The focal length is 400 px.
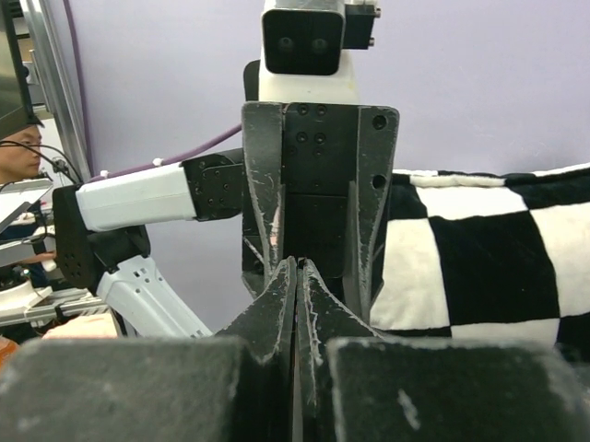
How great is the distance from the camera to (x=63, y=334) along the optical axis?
3.084 feet

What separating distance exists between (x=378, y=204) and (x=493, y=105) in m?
0.62

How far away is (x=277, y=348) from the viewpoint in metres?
0.07

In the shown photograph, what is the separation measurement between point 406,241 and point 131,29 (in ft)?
1.83

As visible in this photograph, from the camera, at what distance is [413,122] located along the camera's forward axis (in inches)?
27.70

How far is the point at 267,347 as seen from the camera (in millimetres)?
72

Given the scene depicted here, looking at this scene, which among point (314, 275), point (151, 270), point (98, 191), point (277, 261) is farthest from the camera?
point (151, 270)

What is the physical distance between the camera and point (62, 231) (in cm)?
45.0

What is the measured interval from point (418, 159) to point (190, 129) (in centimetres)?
40.7

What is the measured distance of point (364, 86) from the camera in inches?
27.24

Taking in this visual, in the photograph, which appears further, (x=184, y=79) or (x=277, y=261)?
(x=184, y=79)

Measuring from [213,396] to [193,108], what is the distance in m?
0.70

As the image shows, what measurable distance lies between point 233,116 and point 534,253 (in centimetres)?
51.2

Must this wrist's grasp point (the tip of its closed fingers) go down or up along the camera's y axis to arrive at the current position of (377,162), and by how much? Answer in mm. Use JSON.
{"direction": "up", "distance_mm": 47}

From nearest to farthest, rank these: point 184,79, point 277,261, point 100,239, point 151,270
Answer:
1. point 277,261
2. point 100,239
3. point 151,270
4. point 184,79

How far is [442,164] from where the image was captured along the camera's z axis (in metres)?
0.72

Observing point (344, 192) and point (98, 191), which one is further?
point (98, 191)

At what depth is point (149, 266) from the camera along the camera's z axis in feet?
1.60

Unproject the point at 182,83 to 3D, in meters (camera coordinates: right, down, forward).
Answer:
(-0.190, -0.233, 0.675)

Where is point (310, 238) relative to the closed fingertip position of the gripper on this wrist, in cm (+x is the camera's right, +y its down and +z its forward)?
(0.8, -0.7, 8.1)

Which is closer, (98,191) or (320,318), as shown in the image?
(320,318)

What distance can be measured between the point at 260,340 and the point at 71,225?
43.3 centimetres

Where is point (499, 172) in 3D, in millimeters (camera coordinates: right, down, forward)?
(374, -89, 721)

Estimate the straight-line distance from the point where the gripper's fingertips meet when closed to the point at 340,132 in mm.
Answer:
98

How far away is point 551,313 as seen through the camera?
535 mm

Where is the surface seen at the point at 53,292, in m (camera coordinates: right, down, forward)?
(-0.772, 0.228, 1.276)

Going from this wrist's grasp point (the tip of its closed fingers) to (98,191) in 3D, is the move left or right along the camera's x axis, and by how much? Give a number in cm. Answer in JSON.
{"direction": "left", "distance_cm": 20.7}
